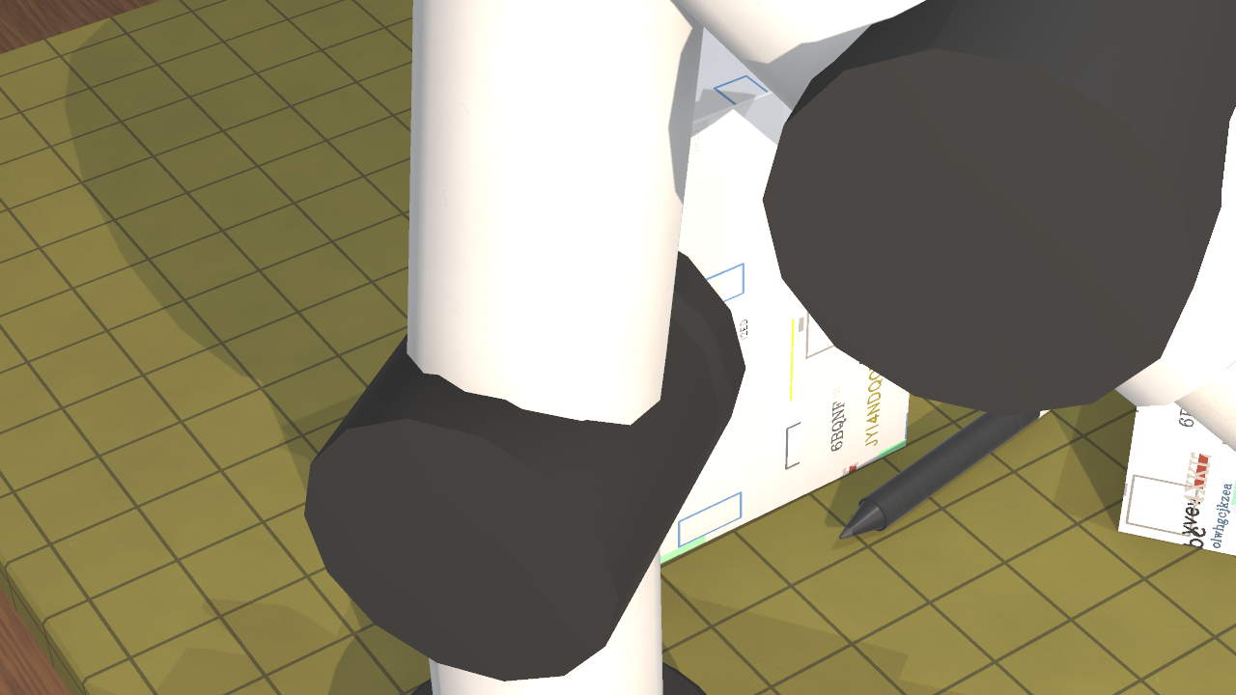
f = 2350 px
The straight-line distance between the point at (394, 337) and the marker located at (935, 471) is 27 cm.
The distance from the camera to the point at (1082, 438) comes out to 104 cm.
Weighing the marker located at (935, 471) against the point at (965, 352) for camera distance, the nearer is the point at (965, 352).
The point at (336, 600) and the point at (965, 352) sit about 45 cm from each other.
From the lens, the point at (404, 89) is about 127 cm away.
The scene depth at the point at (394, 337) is 110 cm.
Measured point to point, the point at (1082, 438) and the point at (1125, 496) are 6 cm apart.
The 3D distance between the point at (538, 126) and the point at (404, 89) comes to 66 cm.
